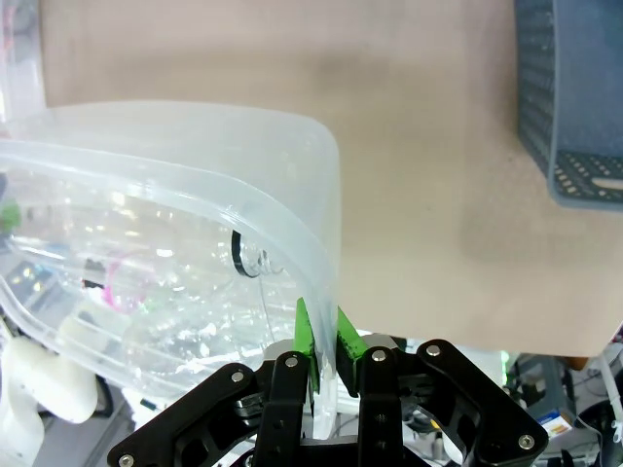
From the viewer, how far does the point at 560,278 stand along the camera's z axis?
0.39 metres

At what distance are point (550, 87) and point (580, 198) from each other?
0.309 feet

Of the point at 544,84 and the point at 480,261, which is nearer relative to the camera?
the point at 544,84

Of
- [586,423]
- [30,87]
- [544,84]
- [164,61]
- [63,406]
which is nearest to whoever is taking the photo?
[544,84]

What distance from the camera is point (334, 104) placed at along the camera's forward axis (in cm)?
35.4

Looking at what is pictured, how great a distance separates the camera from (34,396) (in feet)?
1.65

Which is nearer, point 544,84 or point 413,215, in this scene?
point 544,84

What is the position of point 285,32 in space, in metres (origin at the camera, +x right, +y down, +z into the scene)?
(-0.027, -0.215, 0.322)

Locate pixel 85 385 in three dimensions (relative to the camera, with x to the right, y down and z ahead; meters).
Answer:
(-0.451, 0.289, 0.564)

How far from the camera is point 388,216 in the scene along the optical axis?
40.8 centimetres

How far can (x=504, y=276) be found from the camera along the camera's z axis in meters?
0.41

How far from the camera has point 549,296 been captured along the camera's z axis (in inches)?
16.07

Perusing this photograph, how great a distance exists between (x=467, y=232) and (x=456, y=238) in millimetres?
17

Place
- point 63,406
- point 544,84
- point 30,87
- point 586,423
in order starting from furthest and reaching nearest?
point 586,423, point 63,406, point 30,87, point 544,84

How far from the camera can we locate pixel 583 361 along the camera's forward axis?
1428 millimetres

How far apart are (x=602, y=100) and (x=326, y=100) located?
0.31 meters

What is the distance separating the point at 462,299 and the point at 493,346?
0.377 ft

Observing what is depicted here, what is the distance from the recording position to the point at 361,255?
445mm

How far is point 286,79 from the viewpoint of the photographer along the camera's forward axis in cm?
34.9

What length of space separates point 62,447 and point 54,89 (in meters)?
3.68

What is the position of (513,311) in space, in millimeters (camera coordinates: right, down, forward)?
(283, 99, 435)

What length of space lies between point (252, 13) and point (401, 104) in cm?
18.5

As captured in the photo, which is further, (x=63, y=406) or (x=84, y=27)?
(x=63, y=406)
